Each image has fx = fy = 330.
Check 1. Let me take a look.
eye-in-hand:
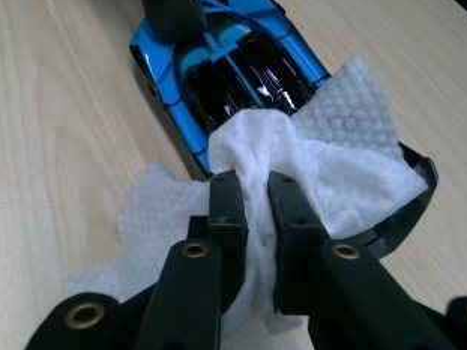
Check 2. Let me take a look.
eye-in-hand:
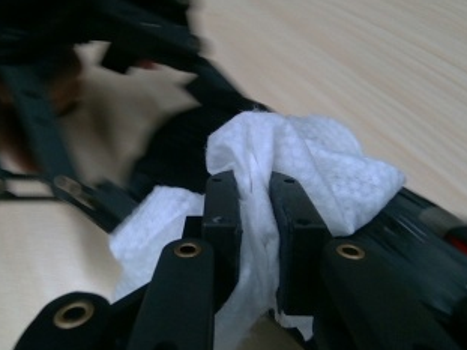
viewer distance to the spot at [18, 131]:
133 mm
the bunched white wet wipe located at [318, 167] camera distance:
106 mm
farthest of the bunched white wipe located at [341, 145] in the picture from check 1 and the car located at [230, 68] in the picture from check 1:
the car
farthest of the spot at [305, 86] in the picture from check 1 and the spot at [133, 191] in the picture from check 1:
the spot at [305, 86] in the picture from check 1
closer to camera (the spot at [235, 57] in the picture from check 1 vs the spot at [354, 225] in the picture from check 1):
the spot at [354, 225] in the picture from check 1
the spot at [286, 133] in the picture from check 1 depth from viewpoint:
104 mm
